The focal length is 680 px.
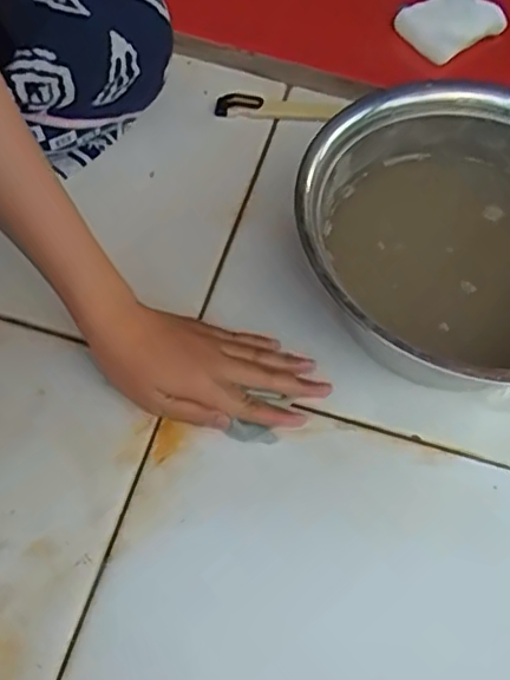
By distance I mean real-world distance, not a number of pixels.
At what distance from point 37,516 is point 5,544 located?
2.7cm

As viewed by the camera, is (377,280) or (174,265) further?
(174,265)

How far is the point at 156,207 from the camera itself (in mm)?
704

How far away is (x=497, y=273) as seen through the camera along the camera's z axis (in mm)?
545

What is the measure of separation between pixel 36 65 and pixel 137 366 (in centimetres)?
22.6

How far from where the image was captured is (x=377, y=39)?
0.92 meters

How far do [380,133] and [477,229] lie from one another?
11.0 centimetres

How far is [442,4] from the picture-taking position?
710 millimetres

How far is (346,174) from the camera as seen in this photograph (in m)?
0.57

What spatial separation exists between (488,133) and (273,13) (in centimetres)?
53.0

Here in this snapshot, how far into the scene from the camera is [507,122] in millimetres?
582

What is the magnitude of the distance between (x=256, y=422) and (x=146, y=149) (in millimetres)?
344

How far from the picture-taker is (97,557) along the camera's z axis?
0.44 meters

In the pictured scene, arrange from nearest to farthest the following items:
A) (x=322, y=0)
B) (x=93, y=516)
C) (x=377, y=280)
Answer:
(x=93, y=516)
(x=377, y=280)
(x=322, y=0)

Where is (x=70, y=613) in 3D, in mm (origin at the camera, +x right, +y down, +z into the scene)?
(-119, 176, 423)

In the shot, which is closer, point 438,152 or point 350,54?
point 438,152

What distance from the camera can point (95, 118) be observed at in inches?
22.14

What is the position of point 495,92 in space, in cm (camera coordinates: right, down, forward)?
(18.9, -19.2, 56.6)

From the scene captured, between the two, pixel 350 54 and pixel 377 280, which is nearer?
pixel 377 280

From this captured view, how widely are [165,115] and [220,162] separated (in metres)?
0.07

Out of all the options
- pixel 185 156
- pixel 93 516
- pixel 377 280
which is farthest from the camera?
pixel 185 156

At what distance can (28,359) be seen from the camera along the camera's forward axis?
20.19 inches

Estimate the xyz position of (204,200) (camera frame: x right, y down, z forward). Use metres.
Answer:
(-0.050, -0.137, 0.699)
